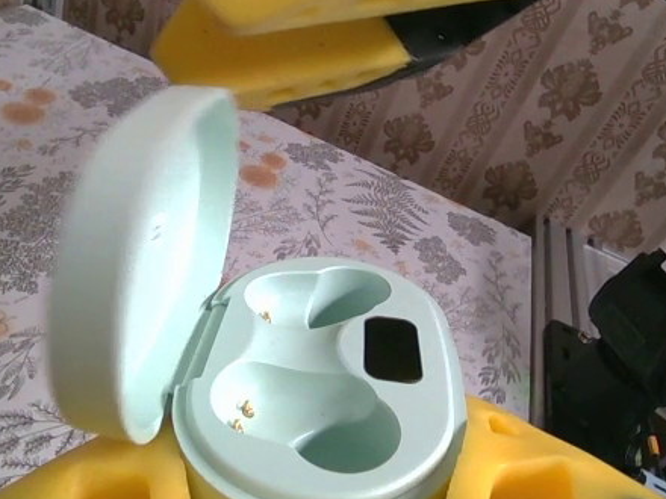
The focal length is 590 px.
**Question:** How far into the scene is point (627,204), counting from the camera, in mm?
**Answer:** about 719 mm

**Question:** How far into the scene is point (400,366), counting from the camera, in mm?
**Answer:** about 84 mm

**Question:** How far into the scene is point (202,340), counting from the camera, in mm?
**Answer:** about 89 mm

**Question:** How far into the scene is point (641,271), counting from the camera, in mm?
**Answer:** about 423 mm

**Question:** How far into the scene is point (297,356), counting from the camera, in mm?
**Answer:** about 86 mm

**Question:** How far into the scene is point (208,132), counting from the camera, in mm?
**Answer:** about 96 mm

